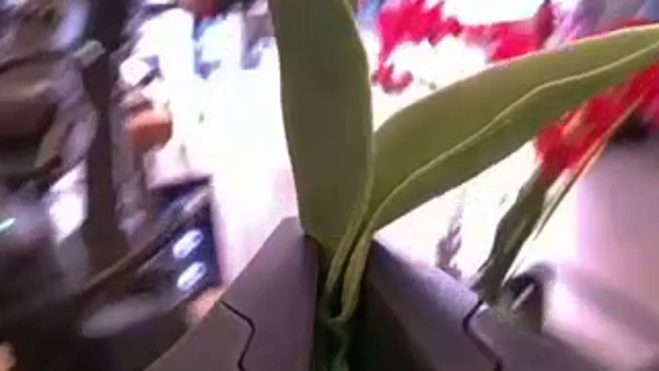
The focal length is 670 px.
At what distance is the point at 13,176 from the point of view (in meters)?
0.338

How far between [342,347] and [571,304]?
2.380m

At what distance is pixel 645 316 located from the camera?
222.3 cm

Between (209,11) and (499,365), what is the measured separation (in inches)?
171.44

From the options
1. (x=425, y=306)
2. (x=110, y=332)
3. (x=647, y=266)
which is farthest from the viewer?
(x=647, y=266)

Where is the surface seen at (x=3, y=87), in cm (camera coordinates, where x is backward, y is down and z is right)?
(-36.2, -5.5, -18.5)

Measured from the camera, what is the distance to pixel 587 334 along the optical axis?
2147 millimetres

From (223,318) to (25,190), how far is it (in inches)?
12.20

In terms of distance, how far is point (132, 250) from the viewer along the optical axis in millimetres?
530

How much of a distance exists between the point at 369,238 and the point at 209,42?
4349 millimetres

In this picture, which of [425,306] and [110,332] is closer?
[425,306]

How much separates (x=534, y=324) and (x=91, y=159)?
445mm

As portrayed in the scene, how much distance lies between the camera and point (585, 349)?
6.829 ft

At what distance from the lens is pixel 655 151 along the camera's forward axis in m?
3.559

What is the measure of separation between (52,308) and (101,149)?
0.229 metres

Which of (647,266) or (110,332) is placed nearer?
(110,332)

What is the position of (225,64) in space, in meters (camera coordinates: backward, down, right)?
(-4.350, -0.798, -0.692)

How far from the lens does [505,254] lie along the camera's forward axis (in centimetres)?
42.5

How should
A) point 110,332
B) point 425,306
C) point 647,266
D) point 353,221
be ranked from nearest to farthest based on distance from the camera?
point 425,306 → point 353,221 → point 110,332 → point 647,266

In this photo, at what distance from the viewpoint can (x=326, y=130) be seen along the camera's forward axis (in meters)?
0.100

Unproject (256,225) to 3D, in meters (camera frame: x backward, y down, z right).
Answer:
(-2.991, 0.175, -0.331)

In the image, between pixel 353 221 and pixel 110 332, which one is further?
pixel 110 332

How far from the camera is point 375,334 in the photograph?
86mm
